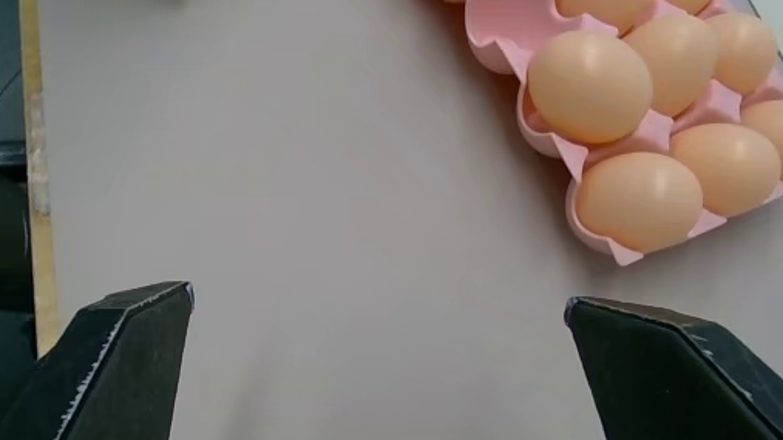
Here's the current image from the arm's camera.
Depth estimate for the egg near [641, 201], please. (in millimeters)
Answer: 219 millimeters
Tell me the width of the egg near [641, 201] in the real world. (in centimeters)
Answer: 4.3 centimeters
